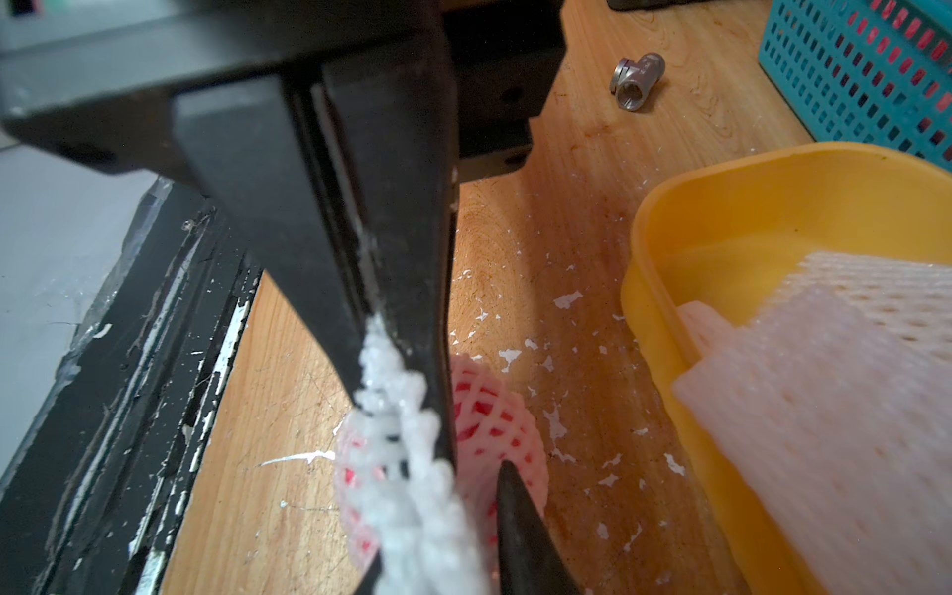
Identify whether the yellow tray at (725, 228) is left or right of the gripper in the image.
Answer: right
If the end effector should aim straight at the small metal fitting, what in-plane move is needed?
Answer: right: 0.139 metres; up: 0.112 metres
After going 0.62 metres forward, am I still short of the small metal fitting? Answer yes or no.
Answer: no
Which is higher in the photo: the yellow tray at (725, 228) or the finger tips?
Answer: the yellow tray at (725, 228)
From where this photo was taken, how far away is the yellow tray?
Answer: 0.203 metres
